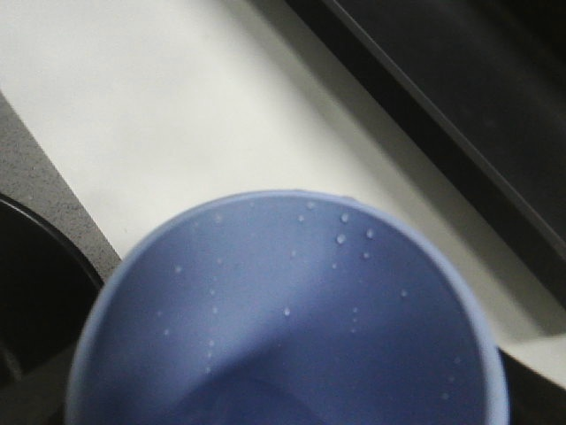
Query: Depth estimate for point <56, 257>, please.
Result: around 9.9 in
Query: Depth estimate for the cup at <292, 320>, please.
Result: around 4.7 in
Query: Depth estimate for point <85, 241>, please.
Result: around 17.8 in
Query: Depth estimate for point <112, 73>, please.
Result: around 16.9 in
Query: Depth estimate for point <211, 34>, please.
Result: around 15.3 in
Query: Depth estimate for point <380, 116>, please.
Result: around 13.5 in
